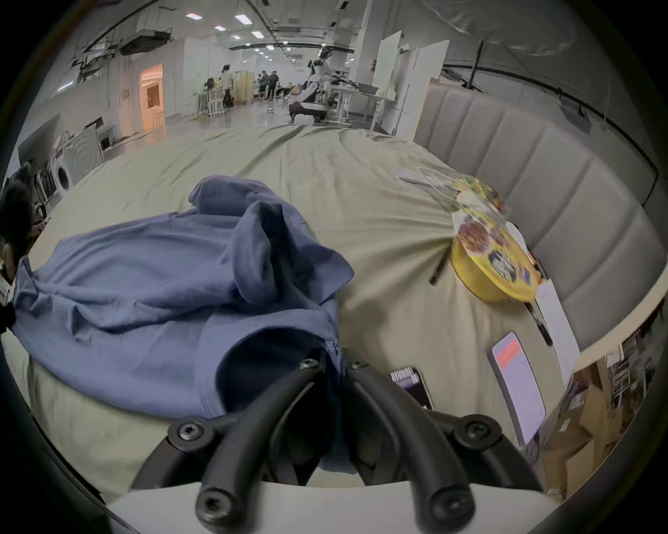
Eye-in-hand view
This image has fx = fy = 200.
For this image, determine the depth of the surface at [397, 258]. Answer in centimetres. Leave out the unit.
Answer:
25.8
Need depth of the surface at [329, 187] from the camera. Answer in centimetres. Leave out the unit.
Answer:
35.2
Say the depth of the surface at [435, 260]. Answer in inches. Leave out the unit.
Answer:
10.7
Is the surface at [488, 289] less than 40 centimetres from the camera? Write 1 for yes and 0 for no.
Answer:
1
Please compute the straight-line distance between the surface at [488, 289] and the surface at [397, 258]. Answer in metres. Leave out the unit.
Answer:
0.138
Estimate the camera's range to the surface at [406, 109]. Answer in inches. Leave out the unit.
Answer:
87.7
